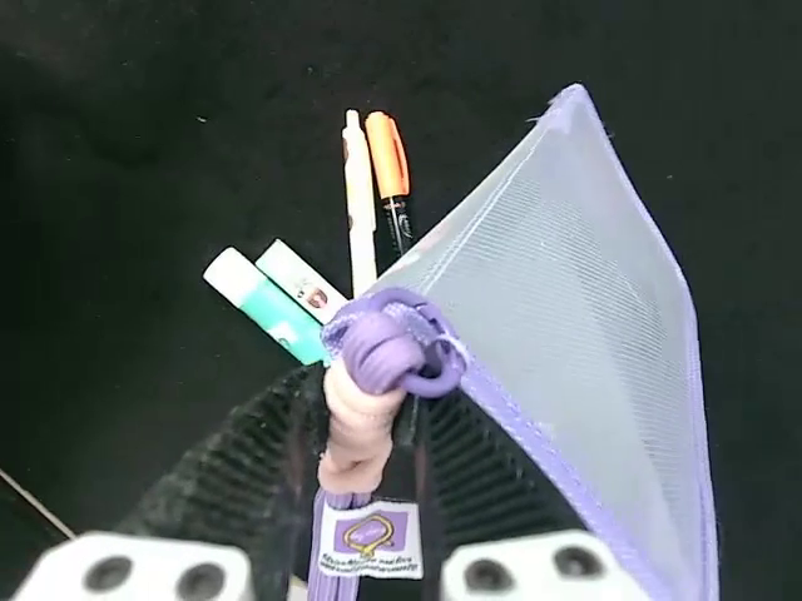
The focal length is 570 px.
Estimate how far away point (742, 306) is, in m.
0.31
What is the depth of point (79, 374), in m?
0.27
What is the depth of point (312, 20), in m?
0.28
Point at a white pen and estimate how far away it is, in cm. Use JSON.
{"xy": [355, 143], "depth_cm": 28.1}
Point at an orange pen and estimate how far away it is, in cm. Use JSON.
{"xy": [389, 157], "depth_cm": 28.3}
